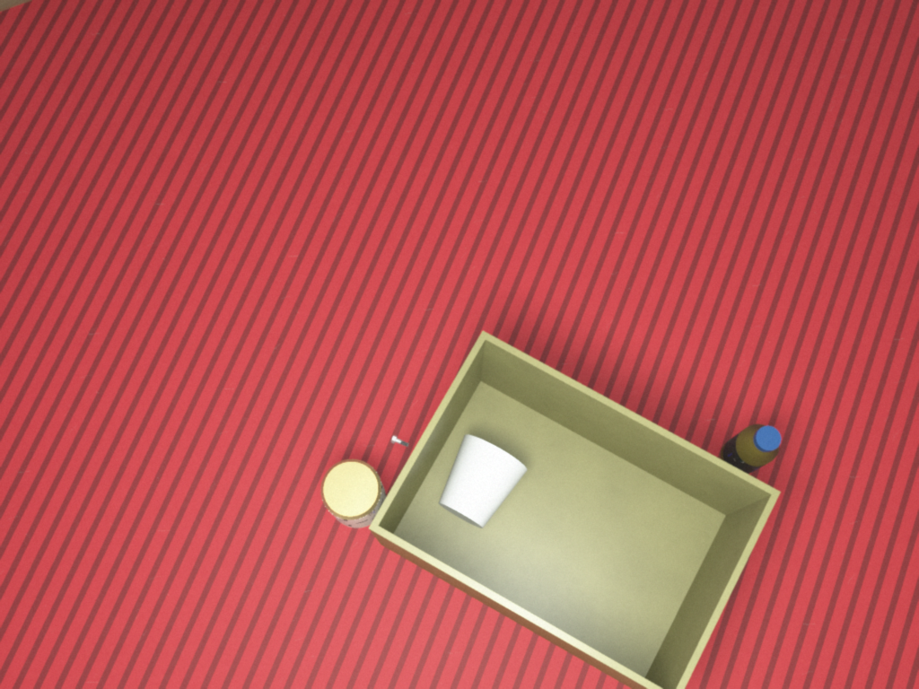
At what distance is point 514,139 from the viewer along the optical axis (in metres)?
1.60

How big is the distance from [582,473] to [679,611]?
213mm

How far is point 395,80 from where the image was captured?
1.63m

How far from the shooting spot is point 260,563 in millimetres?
1451

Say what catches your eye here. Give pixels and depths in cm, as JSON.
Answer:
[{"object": "can", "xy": [353, 492], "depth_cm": 136.5}, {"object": "cup", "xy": [479, 481], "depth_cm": 139.2}]

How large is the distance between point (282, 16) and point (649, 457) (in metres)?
0.83

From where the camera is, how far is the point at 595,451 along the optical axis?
4.881ft

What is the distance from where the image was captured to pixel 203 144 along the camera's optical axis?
62.93 inches

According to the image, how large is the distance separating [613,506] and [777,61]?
0.69m

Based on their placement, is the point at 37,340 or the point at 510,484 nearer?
the point at 510,484

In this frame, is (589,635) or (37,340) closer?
(589,635)

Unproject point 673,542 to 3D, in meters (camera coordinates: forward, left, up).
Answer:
(1.458, -0.277, -0.256)

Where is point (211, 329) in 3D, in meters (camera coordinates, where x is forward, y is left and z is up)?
(1.530, 0.336, 0.020)

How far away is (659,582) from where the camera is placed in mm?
1445

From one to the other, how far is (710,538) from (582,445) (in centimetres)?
20.2

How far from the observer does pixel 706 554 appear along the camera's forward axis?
145.0cm

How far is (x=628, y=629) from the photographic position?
1.43 m
